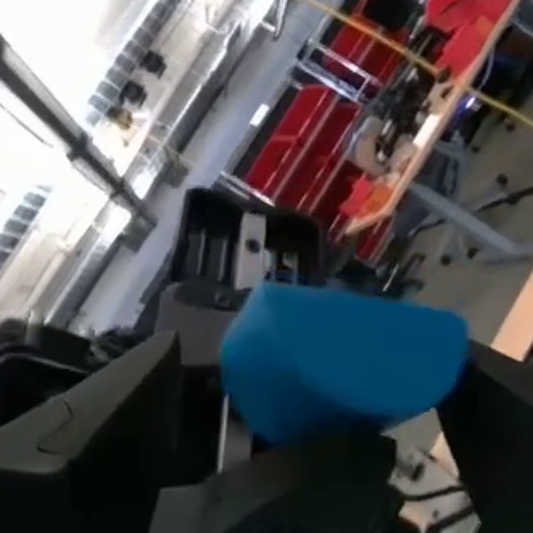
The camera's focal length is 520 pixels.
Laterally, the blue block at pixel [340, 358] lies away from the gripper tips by 0.4 centimeters to the right.
